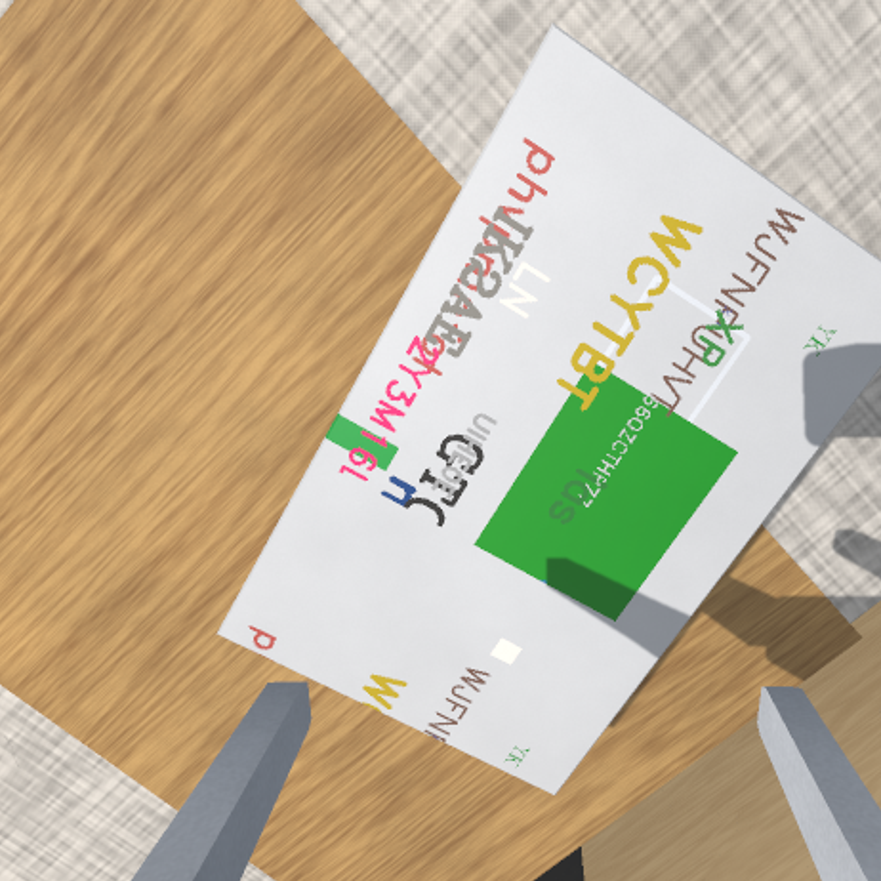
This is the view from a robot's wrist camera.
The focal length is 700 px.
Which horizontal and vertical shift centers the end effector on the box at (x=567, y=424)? Jog 0.9 centimeters to the right and 2.2 centimeters up.
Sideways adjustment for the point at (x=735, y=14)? I'd say 6.8 centimeters to the right.
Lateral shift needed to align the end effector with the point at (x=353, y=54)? My estimate is 6.4 centimeters to the left.
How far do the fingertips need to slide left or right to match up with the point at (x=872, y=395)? It comes to 13.6 centimeters to the right.
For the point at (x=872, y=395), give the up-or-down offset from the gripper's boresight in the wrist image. Moving 1.6 centimeters up aligns it.
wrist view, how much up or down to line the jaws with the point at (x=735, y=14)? 15.1 centimeters up in the wrist view.
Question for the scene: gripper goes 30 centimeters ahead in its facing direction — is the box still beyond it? no
